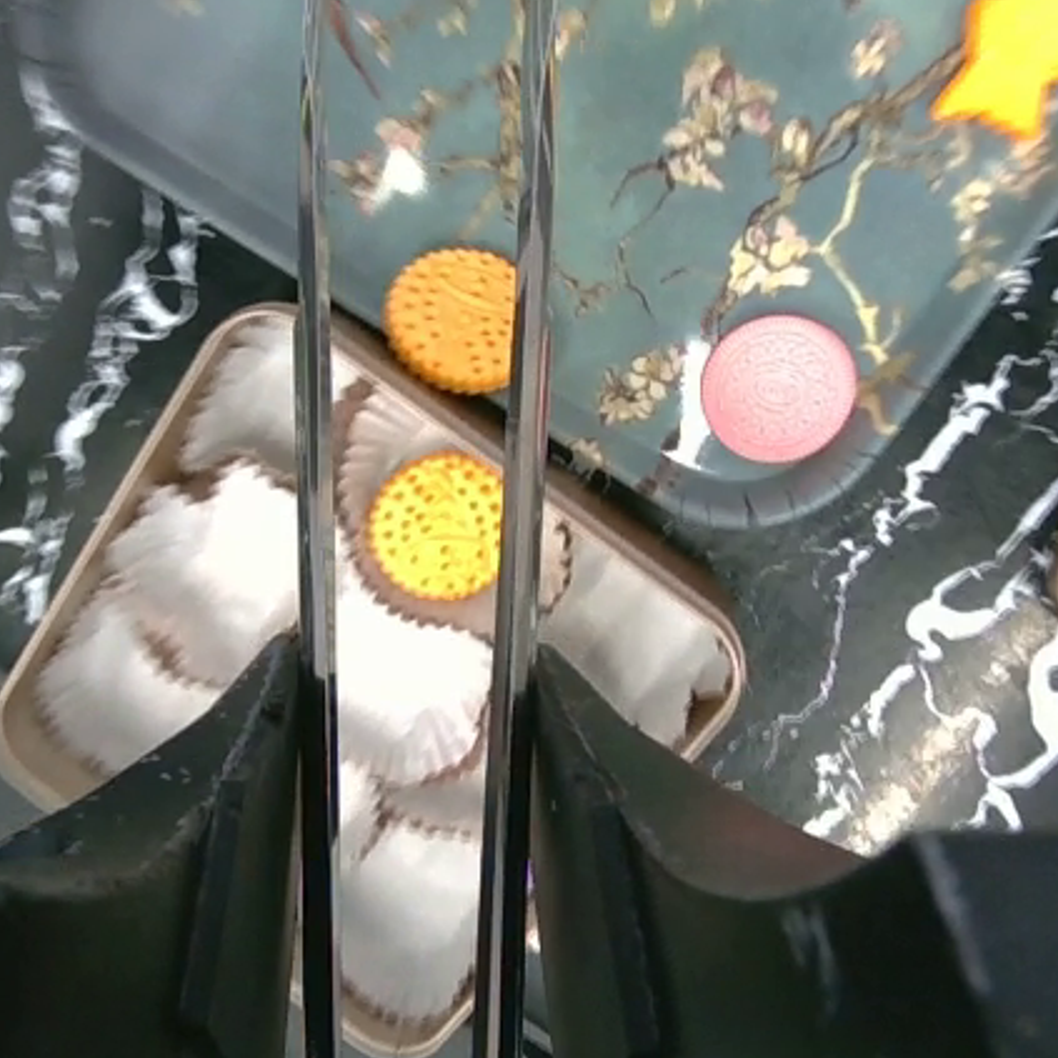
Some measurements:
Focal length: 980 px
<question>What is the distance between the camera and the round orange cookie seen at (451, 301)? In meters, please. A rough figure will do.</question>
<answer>approx. 0.30 m</answer>
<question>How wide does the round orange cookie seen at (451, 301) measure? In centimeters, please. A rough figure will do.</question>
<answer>approx. 4 cm</answer>
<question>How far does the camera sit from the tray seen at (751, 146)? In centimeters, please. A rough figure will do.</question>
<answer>approx. 29 cm</answer>
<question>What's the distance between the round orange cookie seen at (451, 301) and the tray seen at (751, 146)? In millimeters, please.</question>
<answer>approx. 100 mm</answer>
